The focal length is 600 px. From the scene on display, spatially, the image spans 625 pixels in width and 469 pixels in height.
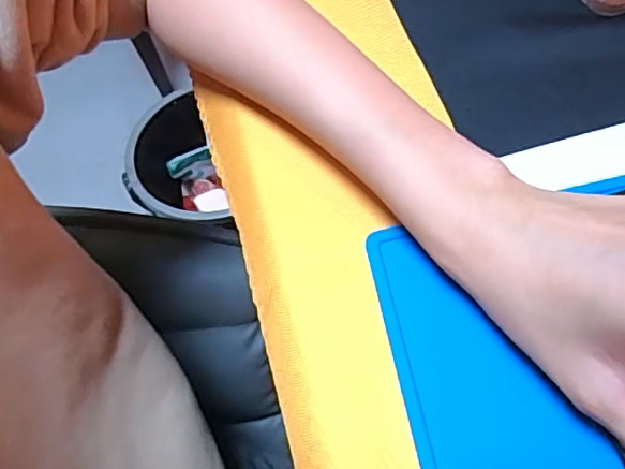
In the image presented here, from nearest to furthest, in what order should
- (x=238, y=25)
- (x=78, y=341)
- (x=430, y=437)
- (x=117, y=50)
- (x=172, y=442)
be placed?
(x=430, y=437), (x=238, y=25), (x=78, y=341), (x=172, y=442), (x=117, y=50)

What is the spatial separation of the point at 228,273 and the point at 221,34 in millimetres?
236

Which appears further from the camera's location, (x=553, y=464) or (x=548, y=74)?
(x=548, y=74)

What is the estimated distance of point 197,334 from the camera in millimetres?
490

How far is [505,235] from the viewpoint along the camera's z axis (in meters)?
0.212

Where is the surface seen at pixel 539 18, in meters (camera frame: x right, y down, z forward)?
(0.126, -0.119, 0.313)

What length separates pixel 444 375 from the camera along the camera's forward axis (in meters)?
0.240

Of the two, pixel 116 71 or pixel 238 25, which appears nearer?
pixel 238 25

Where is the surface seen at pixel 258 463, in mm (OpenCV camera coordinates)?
(-39, 173, 482)

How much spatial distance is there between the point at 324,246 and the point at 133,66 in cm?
118.4

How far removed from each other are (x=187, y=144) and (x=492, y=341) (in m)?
0.783

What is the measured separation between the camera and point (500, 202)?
0.727 feet

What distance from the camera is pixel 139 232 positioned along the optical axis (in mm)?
471

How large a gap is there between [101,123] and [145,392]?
3.679 ft

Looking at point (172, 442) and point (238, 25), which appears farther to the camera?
point (172, 442)

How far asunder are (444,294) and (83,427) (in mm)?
212

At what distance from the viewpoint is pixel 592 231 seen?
196mm

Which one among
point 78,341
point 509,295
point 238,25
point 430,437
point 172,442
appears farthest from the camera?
point 172,442

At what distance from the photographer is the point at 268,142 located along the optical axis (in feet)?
0.981

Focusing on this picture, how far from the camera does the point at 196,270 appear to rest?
0.476 meters

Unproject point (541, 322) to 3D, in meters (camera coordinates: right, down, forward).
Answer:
(0.078, 0.030, 0.200)

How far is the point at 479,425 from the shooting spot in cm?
23.0

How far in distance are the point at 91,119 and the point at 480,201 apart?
129.1 cm
